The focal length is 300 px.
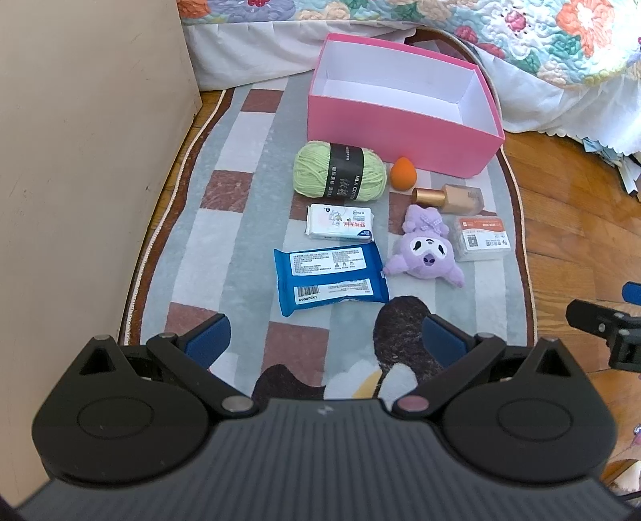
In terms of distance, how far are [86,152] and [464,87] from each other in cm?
60.7

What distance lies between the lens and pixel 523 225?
0.420m

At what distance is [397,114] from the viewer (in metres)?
0.348

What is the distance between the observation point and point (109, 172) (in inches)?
10.49

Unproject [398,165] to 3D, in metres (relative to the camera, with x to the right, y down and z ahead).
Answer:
(0.107, -0.116, 0.403)

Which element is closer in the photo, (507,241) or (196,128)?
(507,241)

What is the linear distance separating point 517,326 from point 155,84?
60.4 cm

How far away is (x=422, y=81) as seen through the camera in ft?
1.588

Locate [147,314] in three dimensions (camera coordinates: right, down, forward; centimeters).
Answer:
(-22.2, 8.5, 32.7)

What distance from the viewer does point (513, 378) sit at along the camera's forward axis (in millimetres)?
62

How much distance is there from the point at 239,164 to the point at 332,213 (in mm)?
166

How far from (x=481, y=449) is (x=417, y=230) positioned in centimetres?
33.7

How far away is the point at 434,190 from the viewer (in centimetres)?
39.7

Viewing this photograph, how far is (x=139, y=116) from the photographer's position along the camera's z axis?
302mm

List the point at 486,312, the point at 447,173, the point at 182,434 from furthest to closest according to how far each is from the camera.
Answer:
the point at 447,173
the point at 486,312
the point at 182,434

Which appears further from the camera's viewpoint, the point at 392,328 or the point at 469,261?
the point at 469,261

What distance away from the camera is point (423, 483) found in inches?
1.49

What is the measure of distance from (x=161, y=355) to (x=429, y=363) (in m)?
0.326

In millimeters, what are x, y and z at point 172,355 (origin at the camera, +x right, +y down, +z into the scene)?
(-44, 32, 76)

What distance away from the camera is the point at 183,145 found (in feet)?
1.443

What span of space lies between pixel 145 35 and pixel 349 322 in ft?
1.454

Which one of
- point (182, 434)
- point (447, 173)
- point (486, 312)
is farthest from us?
point (447, 173)

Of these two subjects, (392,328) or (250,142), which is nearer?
(392,328)
